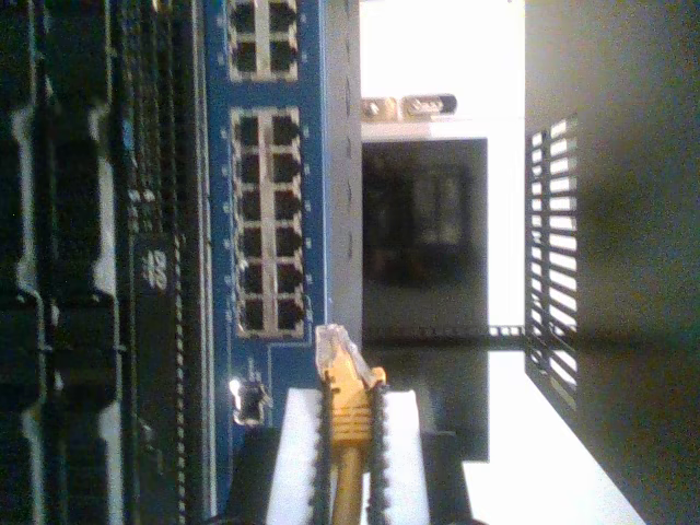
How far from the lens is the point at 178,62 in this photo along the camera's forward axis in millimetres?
248

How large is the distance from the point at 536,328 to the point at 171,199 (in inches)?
16.95

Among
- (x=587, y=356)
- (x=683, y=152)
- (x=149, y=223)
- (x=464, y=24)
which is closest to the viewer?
(x=149, y=223)

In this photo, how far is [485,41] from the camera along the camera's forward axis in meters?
0.832

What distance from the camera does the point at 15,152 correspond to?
0.799ft

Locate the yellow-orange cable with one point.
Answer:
(347, 438)

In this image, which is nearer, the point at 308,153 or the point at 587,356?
the point at 308,153

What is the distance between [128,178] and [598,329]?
0.309m

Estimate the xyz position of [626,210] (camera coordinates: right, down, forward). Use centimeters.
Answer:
(15.2, -2.8, 37.9)

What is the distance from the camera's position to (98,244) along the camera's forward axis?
0.809 ft

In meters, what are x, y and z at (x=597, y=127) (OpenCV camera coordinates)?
(0.155, -0.086, 0.434)

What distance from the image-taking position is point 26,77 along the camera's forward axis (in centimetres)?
24.3

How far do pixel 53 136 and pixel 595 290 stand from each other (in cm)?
33.2

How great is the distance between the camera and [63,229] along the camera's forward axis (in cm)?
24.7

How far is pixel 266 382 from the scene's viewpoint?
0.861 ft

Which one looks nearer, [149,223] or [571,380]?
[149,223]

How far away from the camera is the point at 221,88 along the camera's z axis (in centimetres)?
25.5

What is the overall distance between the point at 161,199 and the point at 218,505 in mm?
122
